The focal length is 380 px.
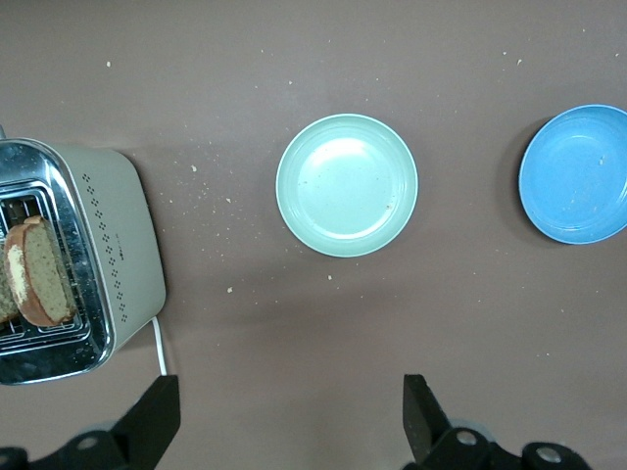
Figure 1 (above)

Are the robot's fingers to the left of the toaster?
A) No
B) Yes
A) No
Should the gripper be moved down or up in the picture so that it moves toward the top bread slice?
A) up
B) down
A) up
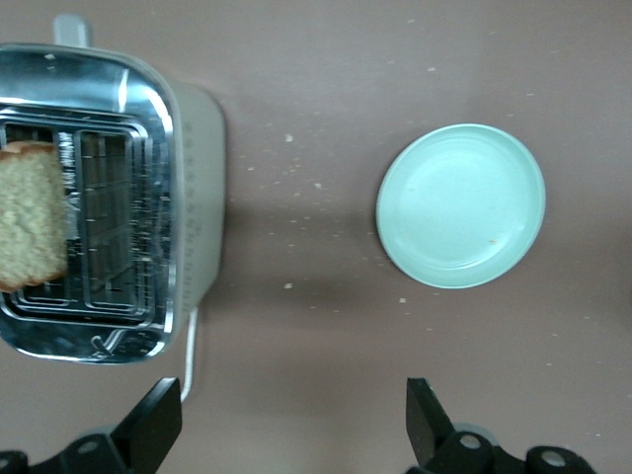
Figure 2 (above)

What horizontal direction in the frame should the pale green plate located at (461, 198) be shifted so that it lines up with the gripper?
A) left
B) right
A) left
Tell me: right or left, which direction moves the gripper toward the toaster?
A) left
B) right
A) left
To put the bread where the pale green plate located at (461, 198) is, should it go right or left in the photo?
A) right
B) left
A) right
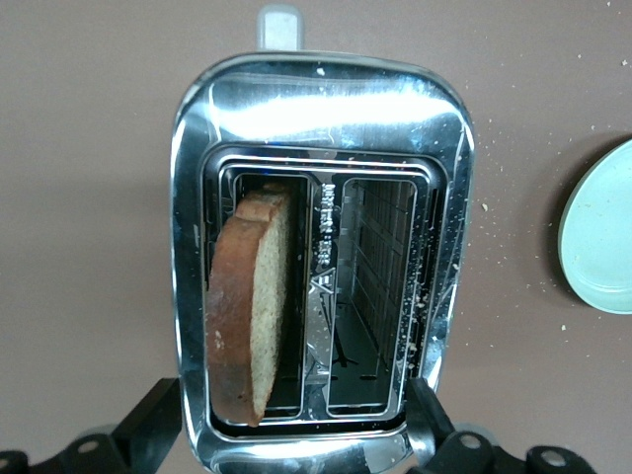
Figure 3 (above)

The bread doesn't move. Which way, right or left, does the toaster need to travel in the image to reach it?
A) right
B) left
B) left
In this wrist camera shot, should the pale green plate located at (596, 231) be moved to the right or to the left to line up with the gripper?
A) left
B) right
A) left
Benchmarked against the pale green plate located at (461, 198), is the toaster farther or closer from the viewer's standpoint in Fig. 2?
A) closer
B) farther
A) closer
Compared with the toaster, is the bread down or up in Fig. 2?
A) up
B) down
B) down
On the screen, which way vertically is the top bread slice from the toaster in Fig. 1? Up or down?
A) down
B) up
A) down
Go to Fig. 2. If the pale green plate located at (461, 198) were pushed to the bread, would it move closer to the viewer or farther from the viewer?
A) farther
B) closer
B) closer
